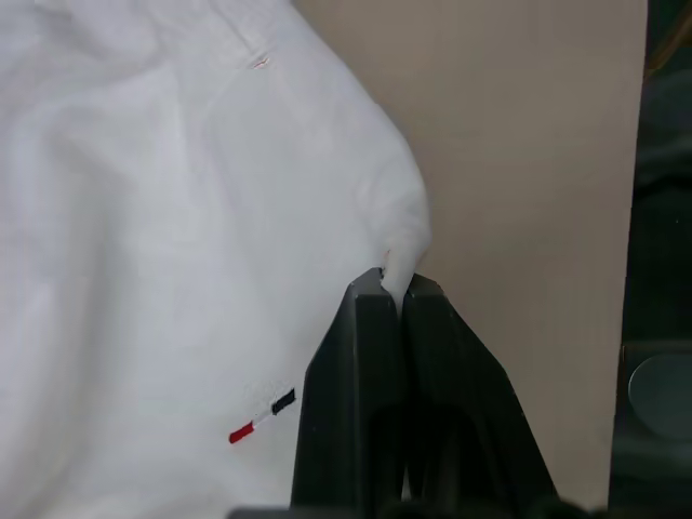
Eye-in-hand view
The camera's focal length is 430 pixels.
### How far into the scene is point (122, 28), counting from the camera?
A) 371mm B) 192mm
B) 192mm

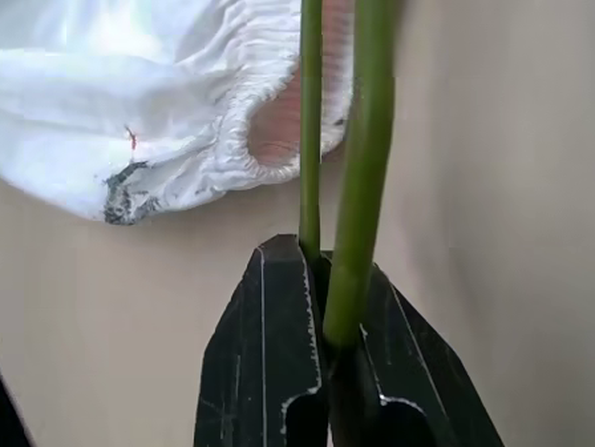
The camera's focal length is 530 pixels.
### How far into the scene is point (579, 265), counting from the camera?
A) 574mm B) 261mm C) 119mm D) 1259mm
C) 119mm

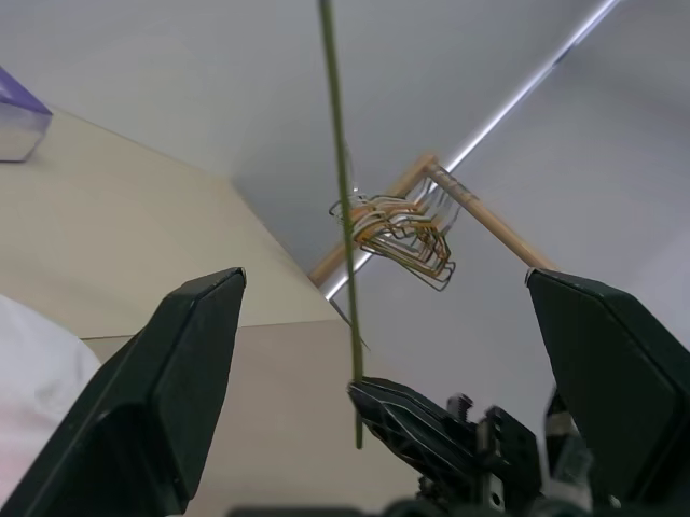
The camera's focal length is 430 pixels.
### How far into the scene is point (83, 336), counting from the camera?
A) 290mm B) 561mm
A) 290mm

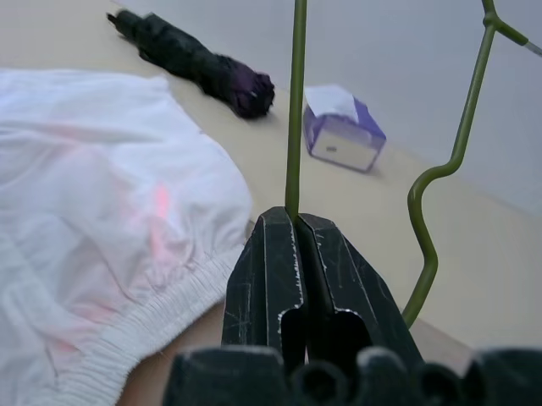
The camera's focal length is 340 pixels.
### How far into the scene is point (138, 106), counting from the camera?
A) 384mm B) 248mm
A) 384mm

